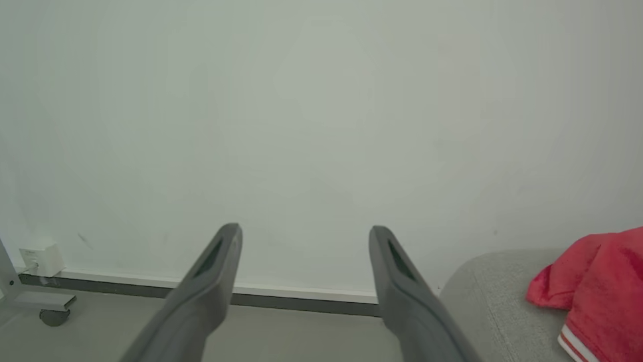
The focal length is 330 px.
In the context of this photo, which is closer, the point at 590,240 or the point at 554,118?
the point at 590,240

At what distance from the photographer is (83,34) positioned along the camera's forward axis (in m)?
0.646

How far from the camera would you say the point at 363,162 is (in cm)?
65.0

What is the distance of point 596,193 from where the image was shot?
0.600 m

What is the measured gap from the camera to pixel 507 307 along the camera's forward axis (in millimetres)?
336

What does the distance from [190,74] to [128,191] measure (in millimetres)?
329

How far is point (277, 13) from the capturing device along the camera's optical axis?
58.6cm

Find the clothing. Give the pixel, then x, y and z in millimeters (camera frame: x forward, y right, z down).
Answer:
(642, 313), at (237, 247, 101)

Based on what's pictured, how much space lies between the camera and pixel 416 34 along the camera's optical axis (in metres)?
0.565

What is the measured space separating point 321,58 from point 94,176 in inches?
23.63

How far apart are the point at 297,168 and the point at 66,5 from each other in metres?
0.550

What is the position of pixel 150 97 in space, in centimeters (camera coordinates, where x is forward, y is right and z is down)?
(67.0, -35.2, -17.2)

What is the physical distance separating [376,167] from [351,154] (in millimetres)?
56

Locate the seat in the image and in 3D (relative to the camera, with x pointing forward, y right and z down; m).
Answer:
[503,321], at (0.325, 0.188, 0.144)

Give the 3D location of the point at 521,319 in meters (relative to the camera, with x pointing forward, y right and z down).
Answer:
(0.315, 0.200, 0.138)

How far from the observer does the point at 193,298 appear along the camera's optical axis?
0.075 meters

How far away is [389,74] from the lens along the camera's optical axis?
0.592 meters

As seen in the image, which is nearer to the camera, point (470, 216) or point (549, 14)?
point (549, 14)

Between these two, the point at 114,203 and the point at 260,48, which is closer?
the point at 260,48
